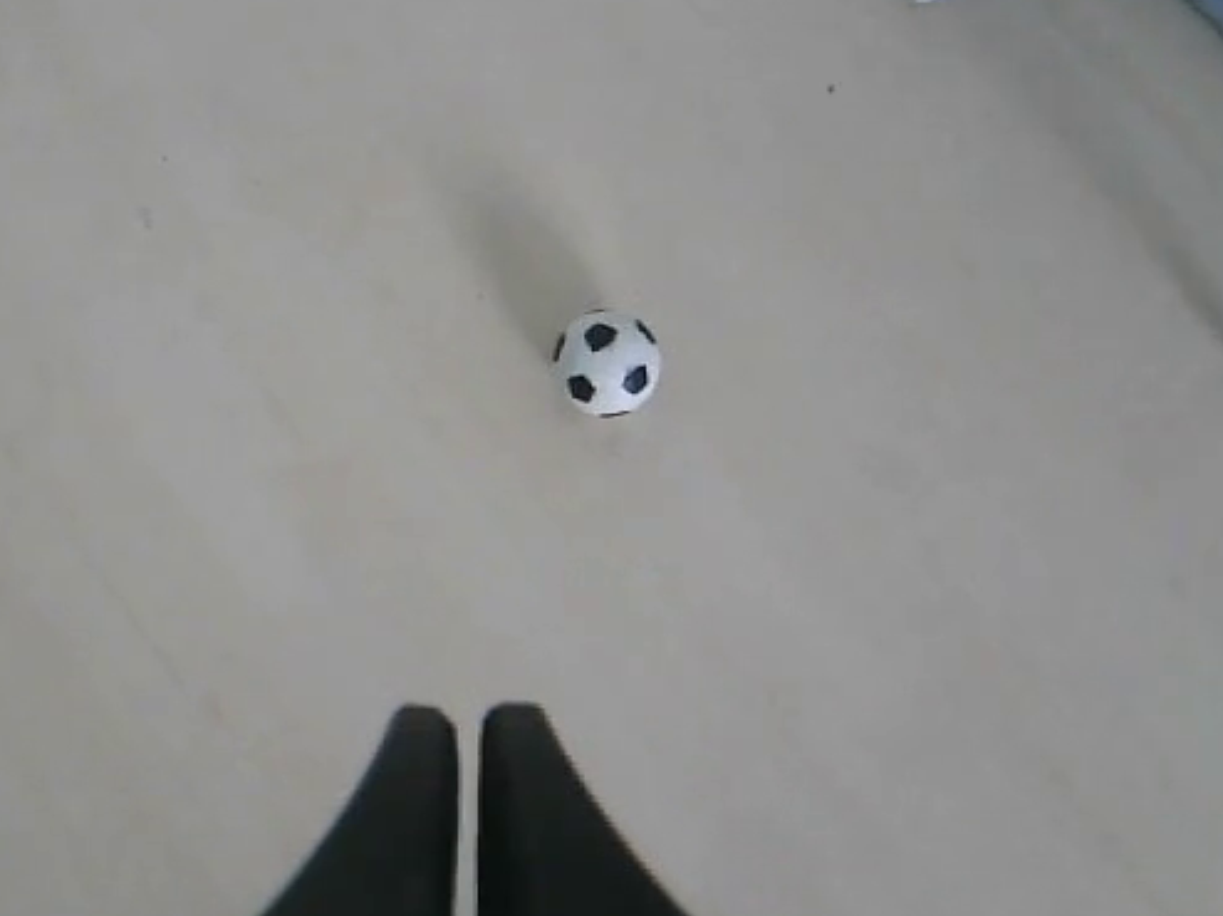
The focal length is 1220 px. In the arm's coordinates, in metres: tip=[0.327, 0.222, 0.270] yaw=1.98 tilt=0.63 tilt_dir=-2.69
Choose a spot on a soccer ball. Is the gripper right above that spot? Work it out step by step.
Soccer ball: at (610, 357)
Where the gripper would land: (485, 804)
Gap right in the image ~ 0.038 m
Gap up in the image ~ 0.138 m
Image right, in the arm's axes = (cos(yaw), sin(yaw)) = (cos(1.98), sin(1.98)) = (-0.398, 0.917)
Image up, in the arm's axes = (-sin(yaw), cos(yaw)) = (-0.917, -0.398)
Move = gap right * image right + gap up * image up = 0.038 * (-0.398, 0.917) + 0.138 * (-0.917, -0.398) = (-0.142, -0.020) m
New position = tip + move = (0.327, 0.222) + (-0.142, -0.020) = (0.185, 0.202) m
Distance to move = sqrt((-0.142)**2 + (-0.020)**2) = 0.143 m
Lined up (within 0.02 m)? 0.143 >= 0.02, so no
